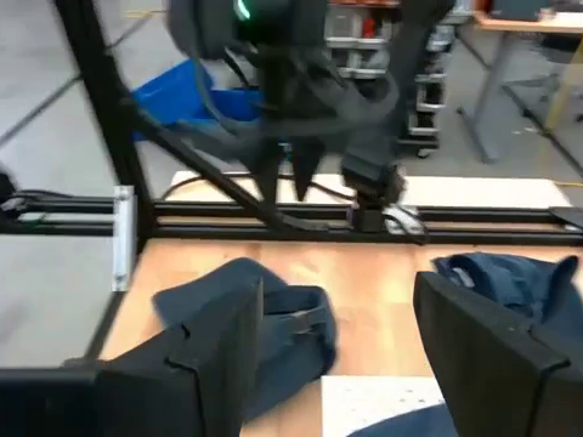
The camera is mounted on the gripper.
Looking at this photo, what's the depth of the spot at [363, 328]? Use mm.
about 518 mm
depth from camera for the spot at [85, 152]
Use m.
about 2.391 m
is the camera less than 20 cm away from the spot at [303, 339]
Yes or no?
no
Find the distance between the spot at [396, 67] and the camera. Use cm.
about 48.3 cm
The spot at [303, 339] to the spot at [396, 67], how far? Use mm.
about 344 mm
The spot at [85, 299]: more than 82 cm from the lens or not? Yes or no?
yes
